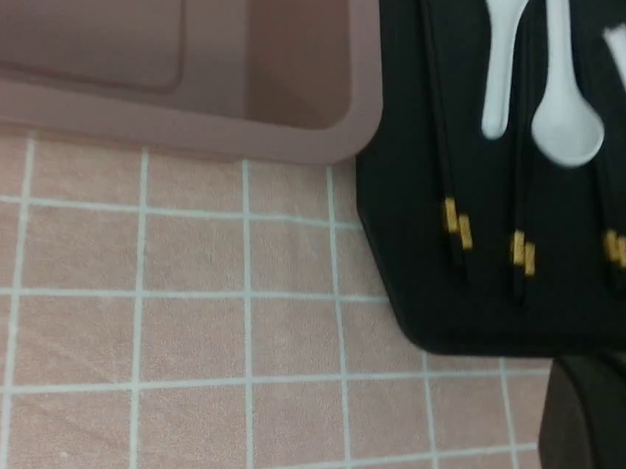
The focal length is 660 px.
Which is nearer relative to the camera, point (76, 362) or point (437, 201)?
point (76, 362)

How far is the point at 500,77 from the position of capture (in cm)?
39.4

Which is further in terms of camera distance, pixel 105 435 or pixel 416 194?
pixel 416 194

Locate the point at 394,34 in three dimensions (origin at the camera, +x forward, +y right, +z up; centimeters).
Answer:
(38.4, 4.7, 11.6)

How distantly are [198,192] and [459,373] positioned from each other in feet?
0.53

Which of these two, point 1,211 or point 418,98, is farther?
point 418,98

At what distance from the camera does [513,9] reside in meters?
0.41

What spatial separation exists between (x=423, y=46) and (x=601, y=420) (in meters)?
0.33

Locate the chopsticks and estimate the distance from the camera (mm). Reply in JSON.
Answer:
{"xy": [457, 225], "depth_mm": 361}

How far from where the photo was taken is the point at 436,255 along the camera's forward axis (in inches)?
13.84

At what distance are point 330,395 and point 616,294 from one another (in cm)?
19.2

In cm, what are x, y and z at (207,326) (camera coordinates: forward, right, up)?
(29.7, -4.7, -4.1)

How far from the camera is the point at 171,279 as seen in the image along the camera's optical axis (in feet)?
0.97

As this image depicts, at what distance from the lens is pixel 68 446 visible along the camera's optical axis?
264mm

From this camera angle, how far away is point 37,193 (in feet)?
0.94

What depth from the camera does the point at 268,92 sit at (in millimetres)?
329

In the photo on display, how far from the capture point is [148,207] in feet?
0.99

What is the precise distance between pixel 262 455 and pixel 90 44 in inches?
8.05
